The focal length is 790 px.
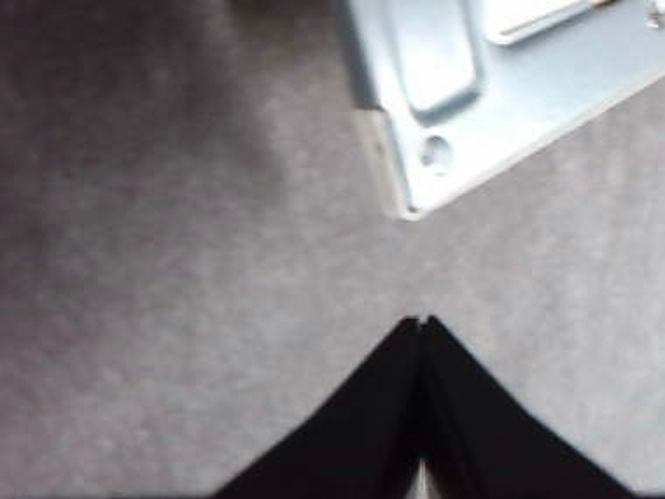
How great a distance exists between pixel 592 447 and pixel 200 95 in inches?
7.19

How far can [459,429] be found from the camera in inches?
3.67

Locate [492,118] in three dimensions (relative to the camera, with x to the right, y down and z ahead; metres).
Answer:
(0.027, -0.023, 0.133)

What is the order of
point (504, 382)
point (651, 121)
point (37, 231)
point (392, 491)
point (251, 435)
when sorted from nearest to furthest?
point (392, 491)
point (37, 231)
point (251, 435)
point (504, 382)
point (651, 121)

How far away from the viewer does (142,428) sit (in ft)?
0.501

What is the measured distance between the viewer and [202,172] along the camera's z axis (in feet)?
0.494

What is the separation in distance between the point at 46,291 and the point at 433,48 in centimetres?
7.4

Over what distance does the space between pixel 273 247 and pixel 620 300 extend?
0.143 metres

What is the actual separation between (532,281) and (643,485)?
0.115 meters

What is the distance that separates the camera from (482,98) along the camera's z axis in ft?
0.430

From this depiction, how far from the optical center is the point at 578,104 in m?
0.148

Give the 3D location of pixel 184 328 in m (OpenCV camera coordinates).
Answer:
(-0.027, 0.015, 0.155)

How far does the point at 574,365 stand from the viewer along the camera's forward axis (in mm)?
246

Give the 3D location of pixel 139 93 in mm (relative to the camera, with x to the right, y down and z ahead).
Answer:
(-33, -27, 140)

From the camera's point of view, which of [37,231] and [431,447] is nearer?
[431,447]

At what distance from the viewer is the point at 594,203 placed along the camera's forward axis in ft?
0.783

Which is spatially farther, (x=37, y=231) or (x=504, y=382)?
(x=504, y=382)

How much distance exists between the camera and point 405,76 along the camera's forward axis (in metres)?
0.120

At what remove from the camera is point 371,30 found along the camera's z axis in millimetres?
115

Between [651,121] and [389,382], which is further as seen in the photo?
[651,121]

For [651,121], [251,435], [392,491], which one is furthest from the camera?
[651,121]

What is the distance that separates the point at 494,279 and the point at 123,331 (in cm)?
10.4
